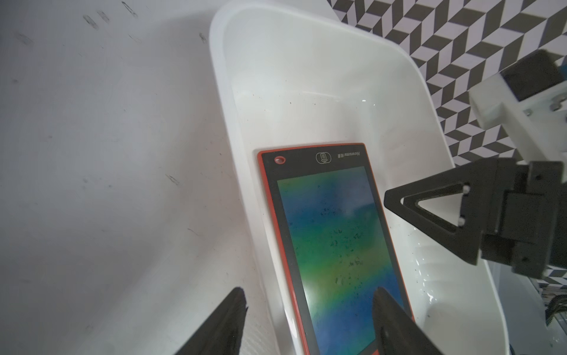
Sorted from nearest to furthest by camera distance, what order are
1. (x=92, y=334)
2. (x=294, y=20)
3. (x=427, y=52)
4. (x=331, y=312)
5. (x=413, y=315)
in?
1. (x=92, y=334)
2. (x=294, y=20)
3. (x=331, y=312)
4. (x=413, y=315)
5. (x=427, y=52)

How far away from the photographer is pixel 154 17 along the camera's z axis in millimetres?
168

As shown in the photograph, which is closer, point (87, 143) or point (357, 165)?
point (87, 143)

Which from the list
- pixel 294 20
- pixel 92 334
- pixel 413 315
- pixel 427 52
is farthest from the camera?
pixel 427 52

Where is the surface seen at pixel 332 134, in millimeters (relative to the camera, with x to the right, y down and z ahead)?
(43, -59, 235)

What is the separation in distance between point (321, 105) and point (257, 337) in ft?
0.730

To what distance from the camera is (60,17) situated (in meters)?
0.136

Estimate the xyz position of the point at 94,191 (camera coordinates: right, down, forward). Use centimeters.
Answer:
(-12.8, 0.2, 12.4)

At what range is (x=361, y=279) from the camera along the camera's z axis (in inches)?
7.64

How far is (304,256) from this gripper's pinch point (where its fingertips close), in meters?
0.075

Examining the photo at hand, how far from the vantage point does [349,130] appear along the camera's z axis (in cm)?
25.1

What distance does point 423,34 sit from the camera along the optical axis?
339 mm

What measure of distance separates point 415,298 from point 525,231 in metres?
0.167

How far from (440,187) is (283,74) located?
164 mm

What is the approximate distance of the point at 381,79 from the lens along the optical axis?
24.8cm

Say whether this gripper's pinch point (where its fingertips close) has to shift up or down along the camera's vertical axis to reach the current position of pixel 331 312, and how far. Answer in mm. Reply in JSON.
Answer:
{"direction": "down", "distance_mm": 50}

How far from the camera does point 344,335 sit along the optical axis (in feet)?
0.564

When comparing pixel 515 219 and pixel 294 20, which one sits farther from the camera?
pixel 294 20

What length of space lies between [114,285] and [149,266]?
0.060 feet

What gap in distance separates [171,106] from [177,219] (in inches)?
3.36

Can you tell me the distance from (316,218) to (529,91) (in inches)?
7.08

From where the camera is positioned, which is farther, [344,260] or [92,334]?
[344,260]

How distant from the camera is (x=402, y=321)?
7.1 cm

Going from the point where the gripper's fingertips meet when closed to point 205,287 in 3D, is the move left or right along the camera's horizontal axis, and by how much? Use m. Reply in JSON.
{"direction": "left", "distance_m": 0.066}

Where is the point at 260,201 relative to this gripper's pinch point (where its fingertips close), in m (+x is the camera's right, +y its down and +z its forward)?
(-0.031, -0.039, 0.075)

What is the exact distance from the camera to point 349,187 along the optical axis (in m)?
0.214

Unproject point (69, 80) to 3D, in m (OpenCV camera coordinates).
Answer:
(-0.150, -0.066, 0.131)
